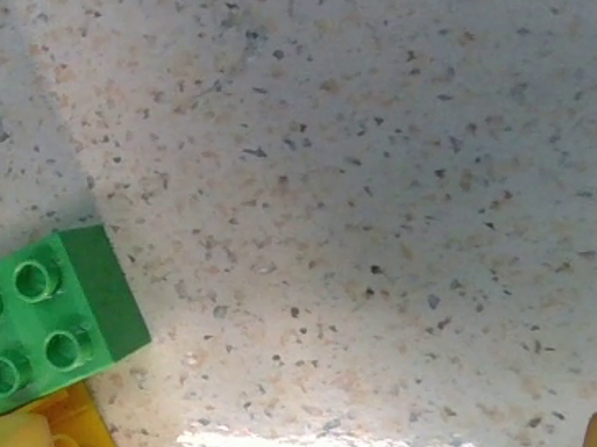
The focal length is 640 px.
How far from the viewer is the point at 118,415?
16.0 centimetres

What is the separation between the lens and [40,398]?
0.469 feet

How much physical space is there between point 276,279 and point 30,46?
83 mm

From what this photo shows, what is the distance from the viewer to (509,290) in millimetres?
139

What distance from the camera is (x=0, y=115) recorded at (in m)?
0.16

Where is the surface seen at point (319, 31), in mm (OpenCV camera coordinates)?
(5, -43, 143)

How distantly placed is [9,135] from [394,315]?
0.341 ft

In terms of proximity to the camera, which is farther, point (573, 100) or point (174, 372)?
point (174, 372)

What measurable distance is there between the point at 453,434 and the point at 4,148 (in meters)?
0.13

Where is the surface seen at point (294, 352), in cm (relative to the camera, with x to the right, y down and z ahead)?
(-0.1, 3.0, 15.0)

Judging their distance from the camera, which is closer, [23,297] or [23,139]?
[23,297]

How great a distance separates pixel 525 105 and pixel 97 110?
0.10m

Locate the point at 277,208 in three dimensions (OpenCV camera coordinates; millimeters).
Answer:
(-5, -3, 148)

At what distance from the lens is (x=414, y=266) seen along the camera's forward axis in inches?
5.62

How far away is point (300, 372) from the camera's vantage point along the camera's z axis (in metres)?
0.15

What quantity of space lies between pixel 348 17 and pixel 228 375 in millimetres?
87

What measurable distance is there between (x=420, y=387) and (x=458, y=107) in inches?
2.47

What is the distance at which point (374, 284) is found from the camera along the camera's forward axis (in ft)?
0.47

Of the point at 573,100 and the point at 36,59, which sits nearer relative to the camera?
the point at 573,100

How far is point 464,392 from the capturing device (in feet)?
0.47

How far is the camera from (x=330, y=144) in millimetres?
144
